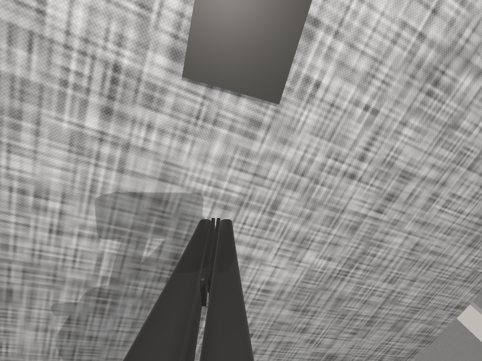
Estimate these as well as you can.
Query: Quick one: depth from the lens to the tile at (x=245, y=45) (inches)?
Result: 6.6 in or so.
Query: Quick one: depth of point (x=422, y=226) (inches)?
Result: 11.1 in or so.
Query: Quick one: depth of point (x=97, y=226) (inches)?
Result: 8.4 in or so.
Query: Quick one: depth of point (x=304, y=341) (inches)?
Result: 13.3 in or so.
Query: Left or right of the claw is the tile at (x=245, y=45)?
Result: Right, I think.
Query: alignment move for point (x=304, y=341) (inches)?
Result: Slide 4.2 in right and 10.6 in down.
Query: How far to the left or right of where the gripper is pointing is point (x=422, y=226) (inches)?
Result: 9.2 in right, more or less.
